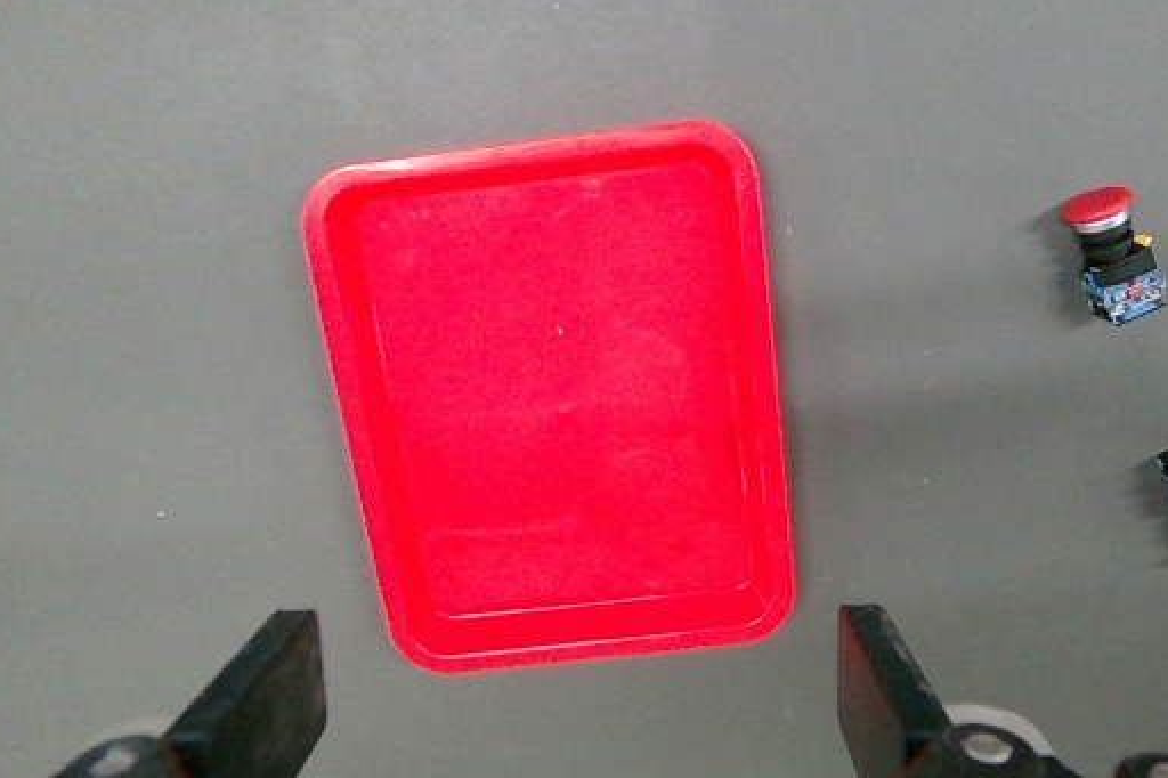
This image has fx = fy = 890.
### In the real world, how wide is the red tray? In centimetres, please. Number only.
26

